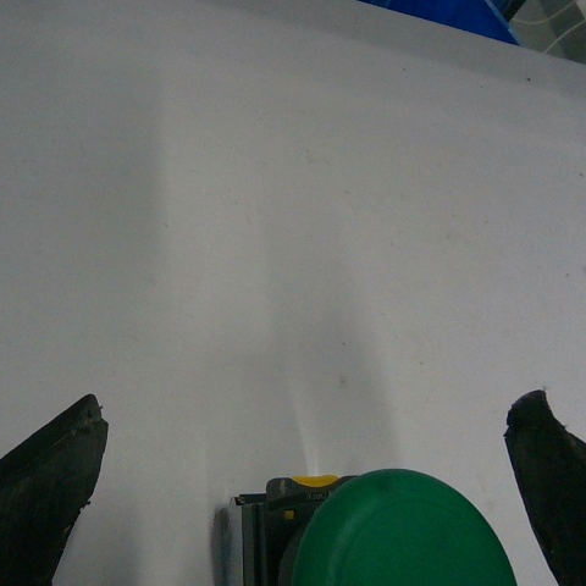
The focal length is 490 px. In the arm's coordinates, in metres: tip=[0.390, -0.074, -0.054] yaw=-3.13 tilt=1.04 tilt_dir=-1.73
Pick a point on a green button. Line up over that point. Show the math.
Green button: at (388, 537)
Spot straight below the gripper: (249, 452)
Error right in the picture ≈ 0.003 m
Error up in the picture ≈ -0.024 m
Picture right, in the arm's axes = (cos(yaw), sin(yaw)) = (cos(-3.13), sin(-3.13)) = (-1.000, -0.012)
Picture up, in the arm's axes = (-sin(yaw), cos(yaw)) = (0.012, -1.000)
Move = error right × picture right + error up × picture up = 0.003 × (-1.000, -0.012) + (-0.024) × (0.012, -1.000) = (-0.003, 0.024) m
Goal = tip + move = (0.390, -0.074) + (-0.003, 0.024) = (0.387, -0.050) m
Length of the move = √((-0.003)² + 0.024²) = 0.024 m
Lined up before the move (within 0.02 m)? 0.024 ≥ 0.02, so no
